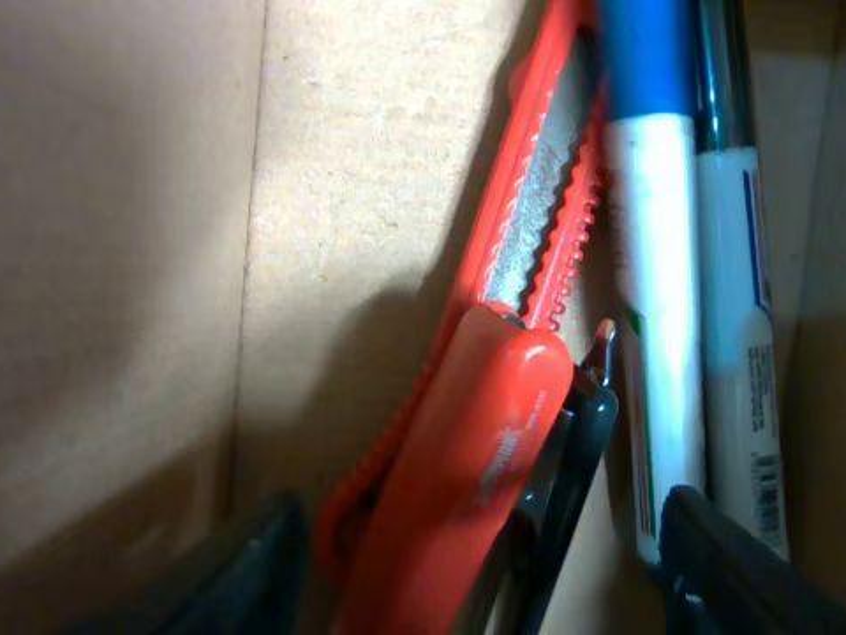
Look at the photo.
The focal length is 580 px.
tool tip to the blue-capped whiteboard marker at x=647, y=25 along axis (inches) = 2
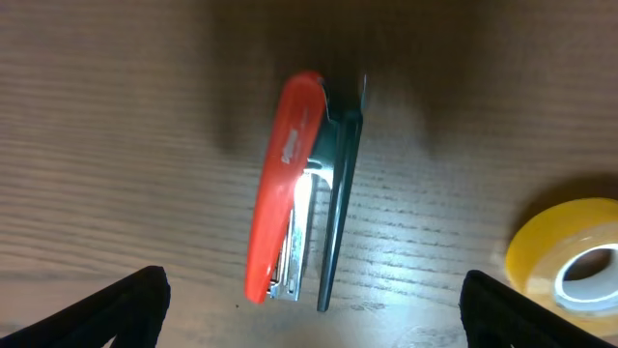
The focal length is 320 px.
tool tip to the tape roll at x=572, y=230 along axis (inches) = 1
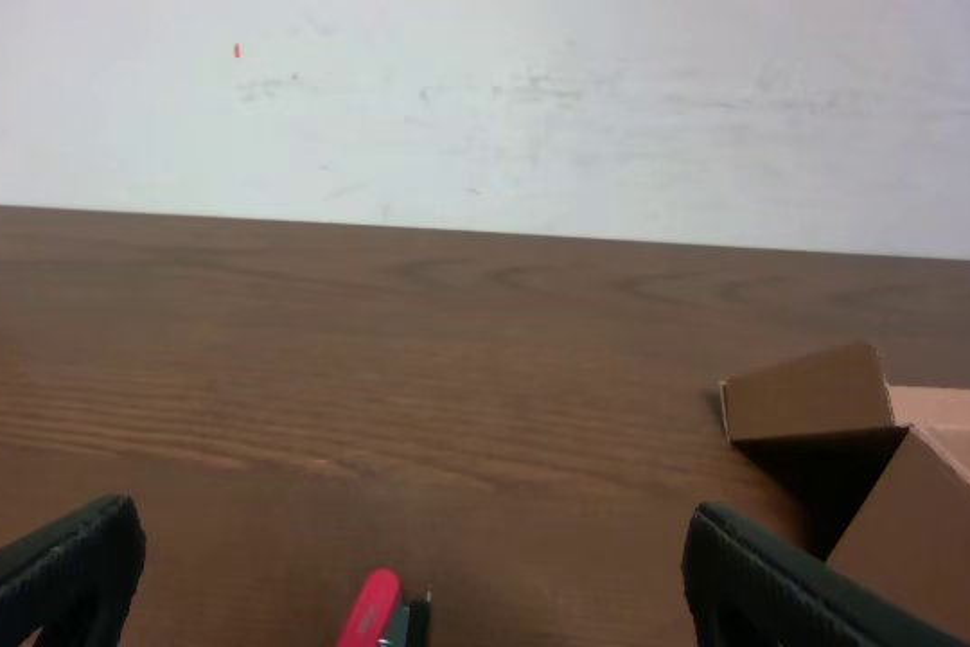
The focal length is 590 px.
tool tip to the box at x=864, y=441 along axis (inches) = 6
